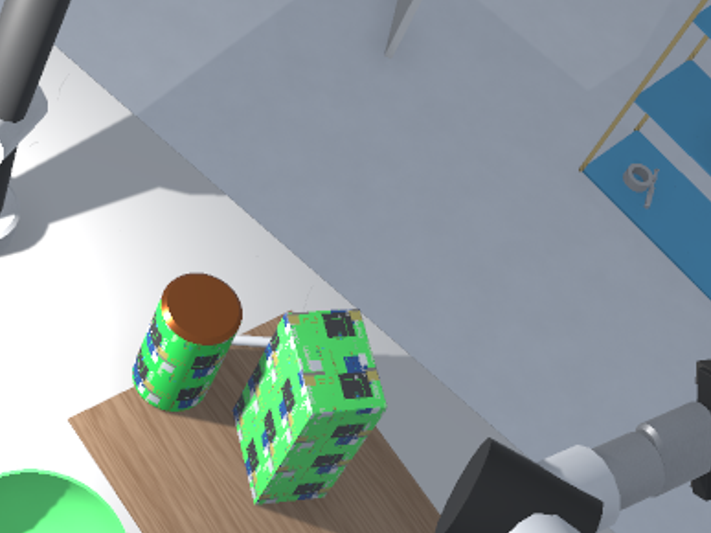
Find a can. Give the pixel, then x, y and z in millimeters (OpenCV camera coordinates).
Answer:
[186,342], at (-131, 59, 1231)

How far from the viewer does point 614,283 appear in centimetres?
265.2

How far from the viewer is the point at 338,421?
1197mm

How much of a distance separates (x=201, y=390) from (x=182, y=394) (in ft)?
0.055

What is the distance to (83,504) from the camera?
1.227 m

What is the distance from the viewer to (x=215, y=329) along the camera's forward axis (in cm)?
123.7

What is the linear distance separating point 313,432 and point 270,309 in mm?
231

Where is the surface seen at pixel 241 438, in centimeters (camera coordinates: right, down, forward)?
(-9.5, 14.4, 132.5)

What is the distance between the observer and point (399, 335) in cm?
245.7

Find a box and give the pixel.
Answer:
[307, 405]

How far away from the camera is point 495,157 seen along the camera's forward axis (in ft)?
8.929

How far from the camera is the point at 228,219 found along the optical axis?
145.2cm

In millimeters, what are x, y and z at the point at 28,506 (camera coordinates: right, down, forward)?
(-253, 186, 1227)

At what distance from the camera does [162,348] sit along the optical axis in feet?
4.113
